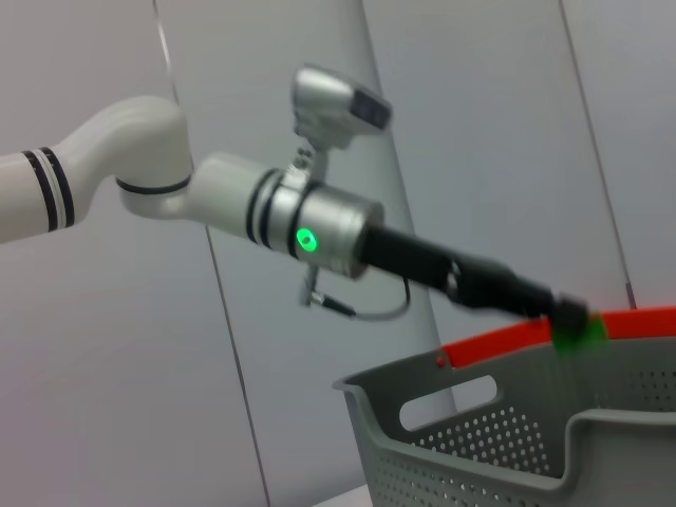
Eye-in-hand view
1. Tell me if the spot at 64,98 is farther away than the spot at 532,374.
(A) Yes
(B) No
(A)
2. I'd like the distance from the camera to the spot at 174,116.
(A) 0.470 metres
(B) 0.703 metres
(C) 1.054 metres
(A)
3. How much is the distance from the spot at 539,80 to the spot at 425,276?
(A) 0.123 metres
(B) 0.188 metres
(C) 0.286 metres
(C)
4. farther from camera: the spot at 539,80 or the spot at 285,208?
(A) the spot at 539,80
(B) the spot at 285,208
(A)
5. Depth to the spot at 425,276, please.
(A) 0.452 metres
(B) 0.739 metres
(A)
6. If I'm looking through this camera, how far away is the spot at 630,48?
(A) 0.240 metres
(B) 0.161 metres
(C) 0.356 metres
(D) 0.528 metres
(D)
